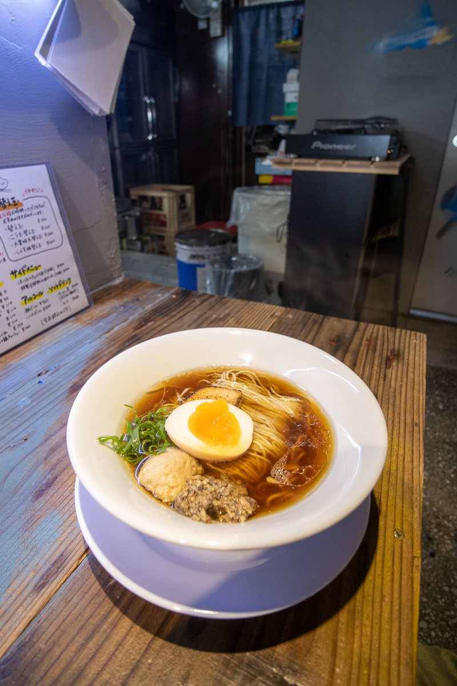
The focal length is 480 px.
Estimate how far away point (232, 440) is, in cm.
38.8
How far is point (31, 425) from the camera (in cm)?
41.1
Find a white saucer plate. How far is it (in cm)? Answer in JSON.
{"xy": [219, 569], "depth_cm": 29.7}
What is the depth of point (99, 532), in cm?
31.9
